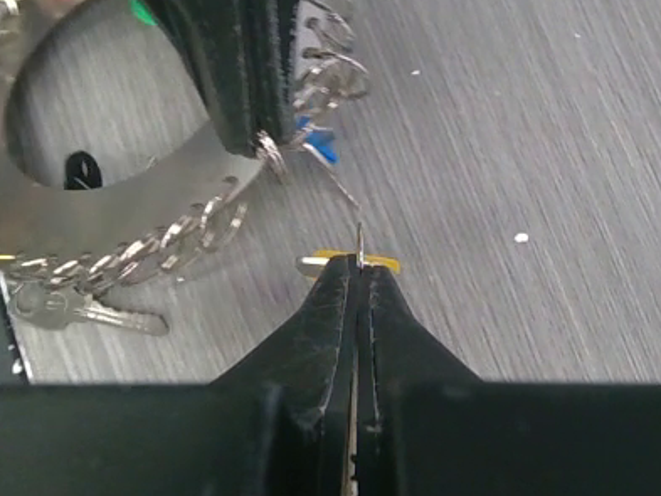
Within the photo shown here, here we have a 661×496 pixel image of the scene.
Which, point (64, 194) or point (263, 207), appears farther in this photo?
point (263, 207)

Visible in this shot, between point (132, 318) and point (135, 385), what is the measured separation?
213 mm

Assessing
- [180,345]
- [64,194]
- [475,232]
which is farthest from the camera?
[475,232]

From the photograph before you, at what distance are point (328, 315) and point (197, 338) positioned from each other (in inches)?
5.66

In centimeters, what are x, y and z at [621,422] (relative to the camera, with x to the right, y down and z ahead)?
(1.5, 0.9, 3.3)

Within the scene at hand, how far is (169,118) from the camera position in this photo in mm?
250

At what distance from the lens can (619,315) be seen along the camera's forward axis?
0.267 m

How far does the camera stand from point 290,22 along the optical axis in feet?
0.448

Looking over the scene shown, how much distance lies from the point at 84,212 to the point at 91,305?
0.045m

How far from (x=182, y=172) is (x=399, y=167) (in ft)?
0.308

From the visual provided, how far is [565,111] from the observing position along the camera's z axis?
273 mm

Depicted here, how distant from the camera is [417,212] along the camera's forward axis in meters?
0.260

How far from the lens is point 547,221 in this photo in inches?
10.51

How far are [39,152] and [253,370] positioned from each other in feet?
0.620

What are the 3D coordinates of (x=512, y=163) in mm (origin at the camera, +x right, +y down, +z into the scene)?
(75, -35, 268)

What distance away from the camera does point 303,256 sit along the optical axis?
0.819ft

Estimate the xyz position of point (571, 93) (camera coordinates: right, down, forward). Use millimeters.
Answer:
(104, -67, 275)

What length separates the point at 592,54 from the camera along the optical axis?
0.279 m

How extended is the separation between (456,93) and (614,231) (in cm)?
8.9

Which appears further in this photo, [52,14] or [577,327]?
[577,327]

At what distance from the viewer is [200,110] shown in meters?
0.252

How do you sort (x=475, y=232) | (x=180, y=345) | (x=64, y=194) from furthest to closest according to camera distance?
(x=475, y=232), (x=180, y=345), (x=64, y=194)

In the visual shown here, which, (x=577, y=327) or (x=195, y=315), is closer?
(x=195, y=315)
